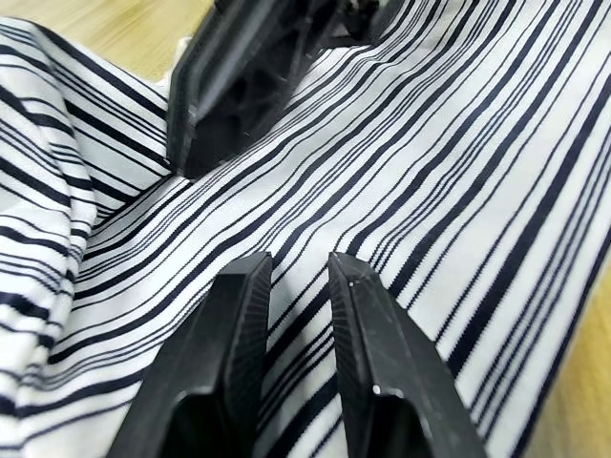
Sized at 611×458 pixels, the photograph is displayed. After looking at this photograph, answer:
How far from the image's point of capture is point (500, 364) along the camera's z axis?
76mm

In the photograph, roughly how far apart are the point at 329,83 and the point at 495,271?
0.129 m

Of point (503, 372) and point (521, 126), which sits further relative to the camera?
point (521, 126)

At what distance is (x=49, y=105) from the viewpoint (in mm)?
111

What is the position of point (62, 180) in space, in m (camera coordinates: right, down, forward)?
(-0.096, -0.025, 0.113)

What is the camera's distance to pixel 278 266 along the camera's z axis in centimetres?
11.0

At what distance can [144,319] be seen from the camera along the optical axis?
10.5 centimetres

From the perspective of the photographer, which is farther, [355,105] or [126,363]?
[355,105]

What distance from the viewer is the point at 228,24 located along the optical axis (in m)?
0.097

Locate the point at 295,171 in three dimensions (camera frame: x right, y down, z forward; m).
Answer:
(-0.006, -0.034, 0.133)

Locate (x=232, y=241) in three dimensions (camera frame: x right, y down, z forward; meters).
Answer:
(-0.031, -0.001, 0.119)

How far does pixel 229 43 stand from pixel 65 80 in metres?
0.078

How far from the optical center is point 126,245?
0.414ft

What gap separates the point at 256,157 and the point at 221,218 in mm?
36

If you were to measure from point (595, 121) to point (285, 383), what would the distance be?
0.148 meters

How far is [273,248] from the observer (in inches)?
4.49

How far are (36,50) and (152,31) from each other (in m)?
0.178

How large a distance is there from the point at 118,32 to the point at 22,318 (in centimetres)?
28.4

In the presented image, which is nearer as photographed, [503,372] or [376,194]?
[503,372]

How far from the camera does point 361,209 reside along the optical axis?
0.382 feet

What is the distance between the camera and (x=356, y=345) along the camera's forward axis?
6.0cm
